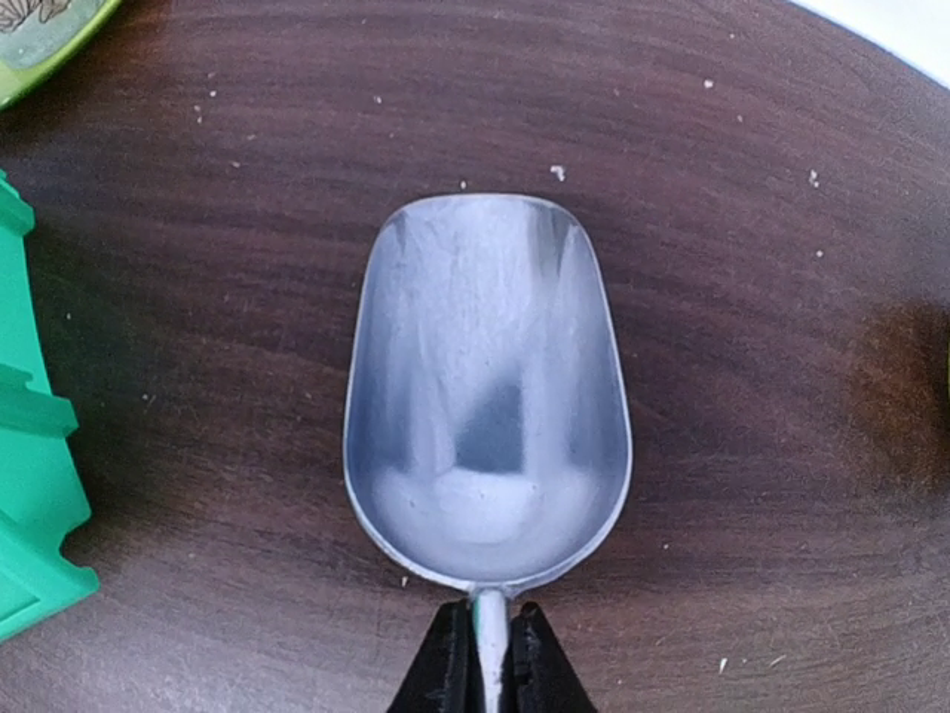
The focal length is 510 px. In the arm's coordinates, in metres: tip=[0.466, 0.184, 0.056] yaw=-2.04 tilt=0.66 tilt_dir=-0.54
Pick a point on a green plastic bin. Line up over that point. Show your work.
Green plastic bin: pixel (61, 501)
Where the gripper would land: (490, 623)
Gap right in the image ≈ -0.127 m
Gap up in the image ≈ 0.016 m
Image right, in the arm's axes = (cos(yaw), sin(yaw)) = (cos(-2.04), sin(-2.04)) = (-0.452, -0.892)
Image up, in the arm's axes = (-sin(yaw), cos(yaw)) = (0.892, -0.452)
Move = gap right · image right + gap up · image up = -0.127 · (-0.452, -0.892) + 0.016 · (0.892, -0.452) = (0.072, 0.106) m
Goal = tip + move = (0.466, 0.184) + (0.072, 0.106) = (0.538, 0.290) m
Length of the move = √(0.072² + 0.106²) = 0.128 m
Already lined up (within 0.02 m)? 0.128 ≥ 0.02, so no
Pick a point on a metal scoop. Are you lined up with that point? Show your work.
Metal scoop: pixel (490, 444)
Where the gripper would land: (490, 623)
Gap right in the image ≈ 0.002 m
Gap up in the image ≈ 0.039 m
Image right, in the arm's axes = (cos(yaw), sin(yaw)) = (cos(-2.04), sin(-2.04)) = (-0.452, -0.892)
Image up, in the arm's axes = (-sin(yaw), cos(yaw)) = (0.892, -0.452)
Move = gap right · image right + gap up · image up = 0.002 · (-0.452, -0.892) + 0.039 · (0.892, -0.452) = (0.034, -0.019) m
Goal = tip + move = (0.466, 0.184) + (0.034, -0.019) = (0.500, 0.165) m
Length of the move = √(0.034² + (-0.019)²) = 0.039 m
Lined up (within 0.02 m)? 0.039 ≥ 0.02, so no
